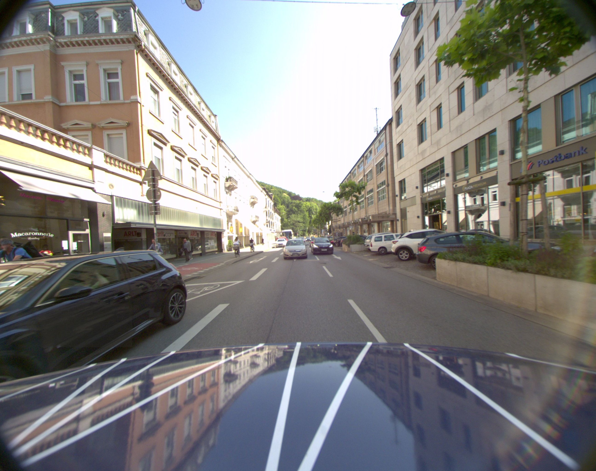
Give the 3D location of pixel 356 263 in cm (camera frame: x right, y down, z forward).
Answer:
(343, 154, 1242)

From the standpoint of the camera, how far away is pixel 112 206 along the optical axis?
36.4 ft

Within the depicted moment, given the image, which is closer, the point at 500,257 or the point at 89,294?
the point at 89,294

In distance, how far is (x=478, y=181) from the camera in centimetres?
1551

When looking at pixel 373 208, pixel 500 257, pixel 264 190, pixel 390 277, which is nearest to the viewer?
pixel 500 257

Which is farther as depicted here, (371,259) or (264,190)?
(264,190)

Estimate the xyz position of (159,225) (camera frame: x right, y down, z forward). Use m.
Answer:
(-9.81, -0.91, 14.72)

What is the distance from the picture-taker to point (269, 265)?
1333 cm

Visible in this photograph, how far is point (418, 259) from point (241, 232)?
1208 inches

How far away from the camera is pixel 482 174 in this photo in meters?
15.1

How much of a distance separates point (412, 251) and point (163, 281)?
442 inches

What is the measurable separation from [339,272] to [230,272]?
5.85 meters

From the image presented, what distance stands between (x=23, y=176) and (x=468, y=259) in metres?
15.4

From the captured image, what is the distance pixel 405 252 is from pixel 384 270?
96.4 inches

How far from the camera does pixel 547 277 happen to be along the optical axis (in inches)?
149

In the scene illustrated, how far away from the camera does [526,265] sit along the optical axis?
14.1ft

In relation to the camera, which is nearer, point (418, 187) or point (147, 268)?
point (147, 268)

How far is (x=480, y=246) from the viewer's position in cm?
595

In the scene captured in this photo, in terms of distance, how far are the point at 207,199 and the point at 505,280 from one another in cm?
2418

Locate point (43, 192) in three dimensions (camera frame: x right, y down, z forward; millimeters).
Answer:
(-9601, -1685, 7850)

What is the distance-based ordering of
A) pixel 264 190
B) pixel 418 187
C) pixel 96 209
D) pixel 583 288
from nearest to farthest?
pixel 583 288, pixel 96 209, pixel 418 187, pixel 264 190

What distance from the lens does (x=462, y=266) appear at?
5.77 metres

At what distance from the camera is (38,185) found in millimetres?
8075
